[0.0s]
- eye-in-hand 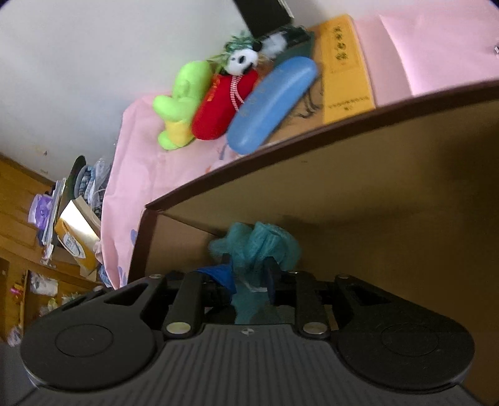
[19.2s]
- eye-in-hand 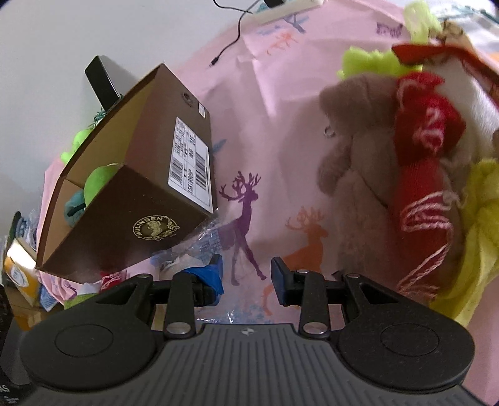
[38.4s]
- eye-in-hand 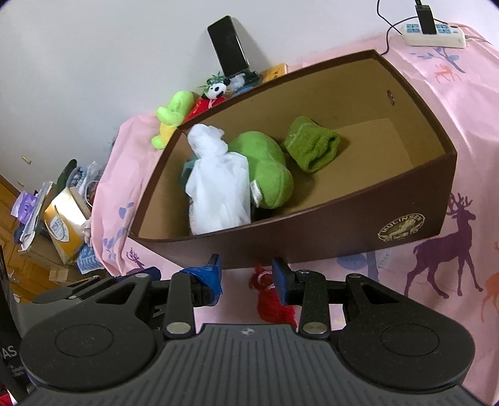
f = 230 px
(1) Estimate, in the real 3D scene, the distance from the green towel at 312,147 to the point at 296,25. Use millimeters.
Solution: 378 mm.
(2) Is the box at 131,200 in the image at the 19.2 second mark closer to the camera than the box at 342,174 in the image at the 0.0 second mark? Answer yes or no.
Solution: No.
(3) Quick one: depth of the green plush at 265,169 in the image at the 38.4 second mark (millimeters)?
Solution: 230 mm.
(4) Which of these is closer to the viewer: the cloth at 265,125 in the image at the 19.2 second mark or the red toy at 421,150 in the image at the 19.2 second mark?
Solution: The red toy.
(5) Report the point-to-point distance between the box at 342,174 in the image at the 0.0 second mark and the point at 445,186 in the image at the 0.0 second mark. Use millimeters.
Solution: 61 mm.
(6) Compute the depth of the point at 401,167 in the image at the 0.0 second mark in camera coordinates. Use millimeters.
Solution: 87 mm.
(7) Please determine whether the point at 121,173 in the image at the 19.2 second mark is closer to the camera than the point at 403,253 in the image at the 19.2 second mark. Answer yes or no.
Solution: No.
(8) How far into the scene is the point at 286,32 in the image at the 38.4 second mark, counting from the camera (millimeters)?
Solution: 428 mm.
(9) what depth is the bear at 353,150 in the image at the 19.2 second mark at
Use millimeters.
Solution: 131 mm.
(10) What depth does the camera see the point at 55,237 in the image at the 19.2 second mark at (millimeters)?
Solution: 280 mm.
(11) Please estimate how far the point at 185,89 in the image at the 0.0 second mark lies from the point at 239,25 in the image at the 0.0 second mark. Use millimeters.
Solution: 144 mm.
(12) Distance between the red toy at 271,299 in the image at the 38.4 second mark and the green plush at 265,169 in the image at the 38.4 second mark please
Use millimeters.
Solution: 125 mm.
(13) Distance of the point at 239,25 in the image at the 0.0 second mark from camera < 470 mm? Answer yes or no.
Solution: Yes.
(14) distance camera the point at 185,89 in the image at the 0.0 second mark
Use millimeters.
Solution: 338 mm.
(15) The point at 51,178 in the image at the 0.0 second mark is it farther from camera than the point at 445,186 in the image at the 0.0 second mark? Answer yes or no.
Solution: Yes.
